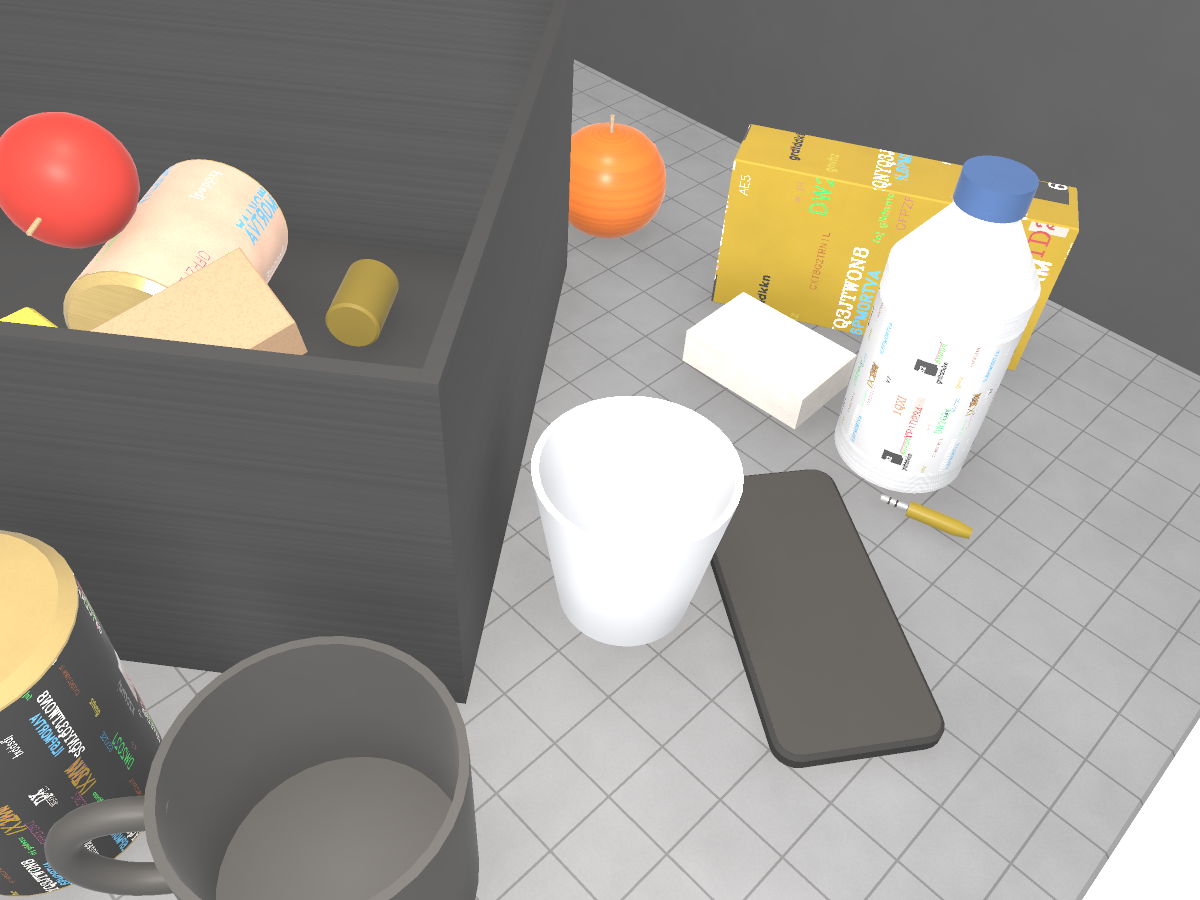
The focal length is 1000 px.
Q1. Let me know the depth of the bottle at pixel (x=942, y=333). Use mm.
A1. 420

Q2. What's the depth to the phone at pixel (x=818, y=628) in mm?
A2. 419

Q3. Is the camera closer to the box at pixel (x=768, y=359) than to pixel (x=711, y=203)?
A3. Yep

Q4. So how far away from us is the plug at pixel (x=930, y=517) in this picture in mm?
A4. 468

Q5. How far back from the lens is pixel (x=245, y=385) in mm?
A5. 282

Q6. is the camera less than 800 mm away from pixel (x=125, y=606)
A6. Yep

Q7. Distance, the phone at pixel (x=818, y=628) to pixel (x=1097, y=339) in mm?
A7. 292

